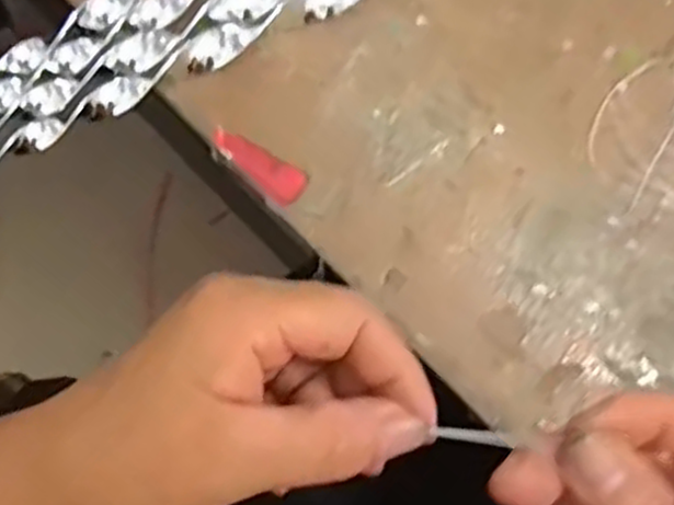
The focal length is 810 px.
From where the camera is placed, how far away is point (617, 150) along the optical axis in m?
0.384

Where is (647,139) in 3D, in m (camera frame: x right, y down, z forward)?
(0.141, -0.053, 0.387)

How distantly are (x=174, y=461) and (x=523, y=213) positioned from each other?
211 millimetres

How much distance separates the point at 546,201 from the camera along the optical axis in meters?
0.373

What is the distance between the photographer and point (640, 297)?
36.6 cm

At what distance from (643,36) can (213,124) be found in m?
0.211

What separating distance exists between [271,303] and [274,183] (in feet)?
0.463

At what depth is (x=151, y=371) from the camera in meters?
0.225

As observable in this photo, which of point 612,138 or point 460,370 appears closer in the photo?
point 460,370

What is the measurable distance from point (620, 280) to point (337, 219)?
0.413ft

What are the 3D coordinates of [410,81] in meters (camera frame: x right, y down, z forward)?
(0.033, -0.081, 0.383)

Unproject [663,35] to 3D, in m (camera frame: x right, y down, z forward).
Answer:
(0.155, -0.105, 0.403)

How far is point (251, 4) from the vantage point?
36.6 cm

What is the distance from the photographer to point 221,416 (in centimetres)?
22.2

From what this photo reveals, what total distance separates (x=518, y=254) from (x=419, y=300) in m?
0.050

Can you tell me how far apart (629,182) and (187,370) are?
0.792ft

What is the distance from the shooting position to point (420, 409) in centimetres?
24.4

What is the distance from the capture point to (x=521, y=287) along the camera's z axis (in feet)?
1.190

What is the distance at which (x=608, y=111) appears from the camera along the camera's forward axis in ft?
1.275
